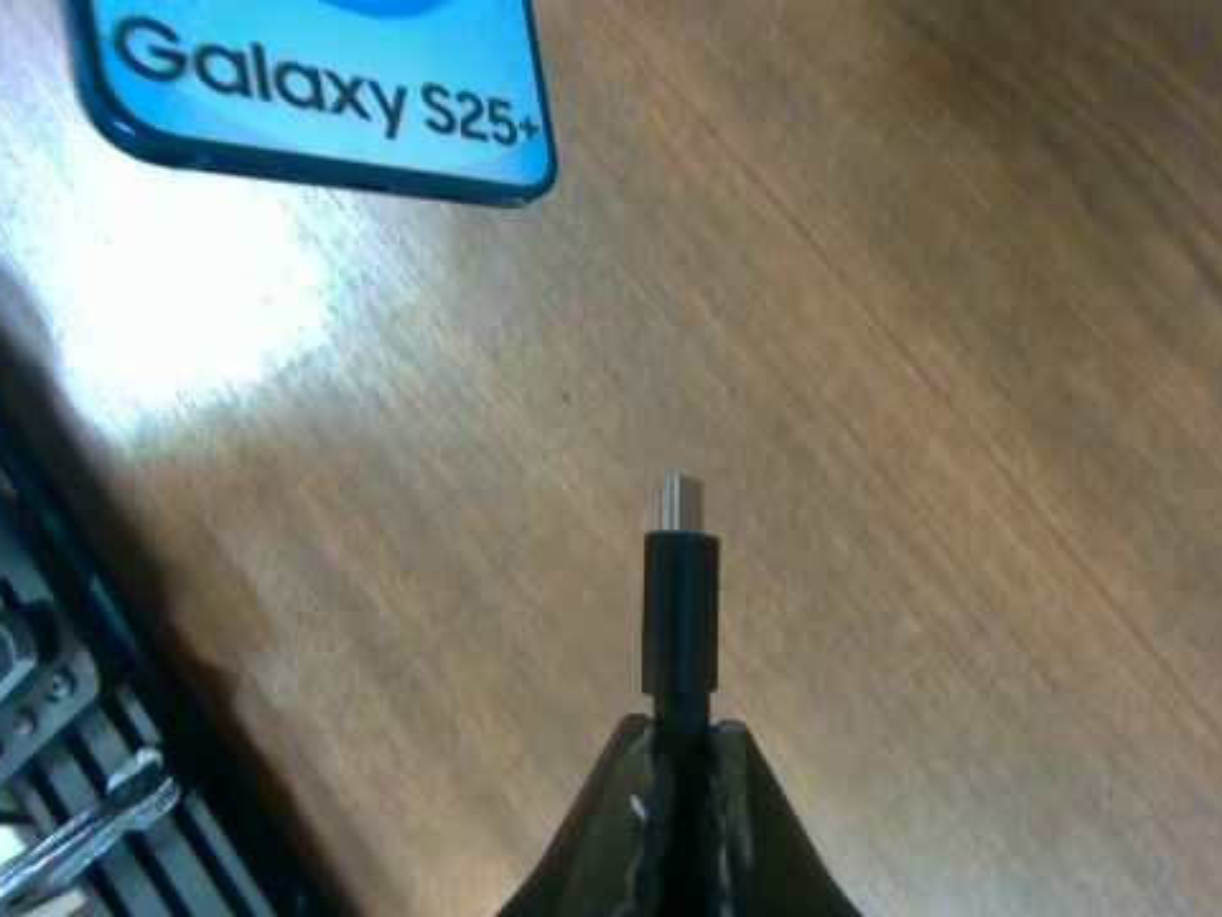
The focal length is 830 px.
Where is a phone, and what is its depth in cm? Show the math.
Pixel: (357, 92)
Opposite edges: (85, 103), (546, 103)
Size in pixels = 546 - 85 = 461 px
Real size ~ 7.4 cm
Depth = focal length * real size / size in pixels = 830 * 7.4 / 461 = 13.3 cm
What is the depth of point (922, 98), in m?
0.236
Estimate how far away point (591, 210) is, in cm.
25.8
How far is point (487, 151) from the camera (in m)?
0.148
